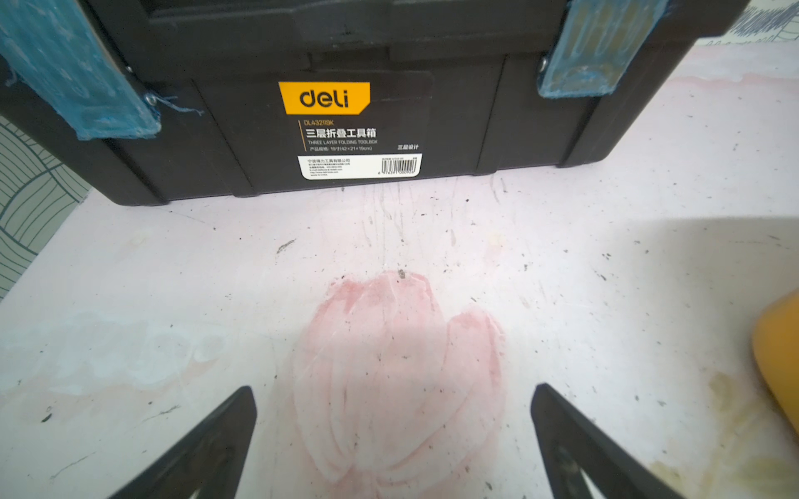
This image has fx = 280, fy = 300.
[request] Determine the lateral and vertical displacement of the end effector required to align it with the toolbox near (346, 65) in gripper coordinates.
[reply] Left: 2.5cm; up: 10.0cm.
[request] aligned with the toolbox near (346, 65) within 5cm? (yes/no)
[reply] No.
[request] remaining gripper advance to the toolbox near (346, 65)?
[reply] 10.6cm.
